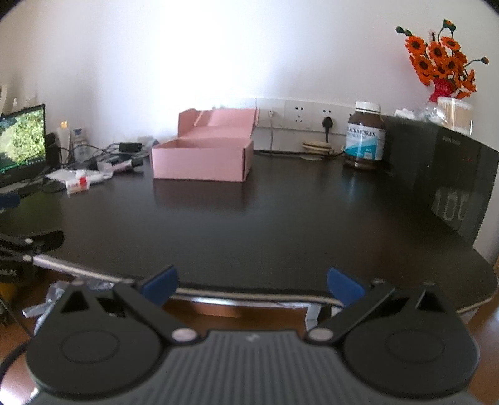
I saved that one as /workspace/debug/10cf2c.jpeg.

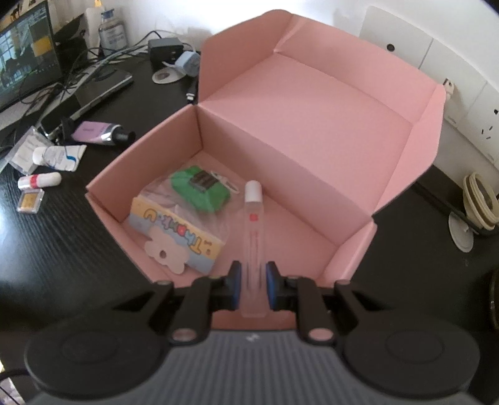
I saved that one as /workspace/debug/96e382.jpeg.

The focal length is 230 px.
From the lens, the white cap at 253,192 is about 18 centimetres away.
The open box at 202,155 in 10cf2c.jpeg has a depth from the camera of 38 centimetres.
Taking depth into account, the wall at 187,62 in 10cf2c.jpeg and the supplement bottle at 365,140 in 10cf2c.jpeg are 56 centimetres apart.
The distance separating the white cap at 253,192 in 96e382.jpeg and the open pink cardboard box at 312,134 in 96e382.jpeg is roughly 6 centimetres.
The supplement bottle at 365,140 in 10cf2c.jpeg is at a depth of 47 centimetres.
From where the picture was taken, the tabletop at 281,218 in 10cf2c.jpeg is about 27 centimetres away.
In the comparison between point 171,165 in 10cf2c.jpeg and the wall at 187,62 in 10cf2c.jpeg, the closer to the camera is point 171,165 in 10cf2c.jpeg.
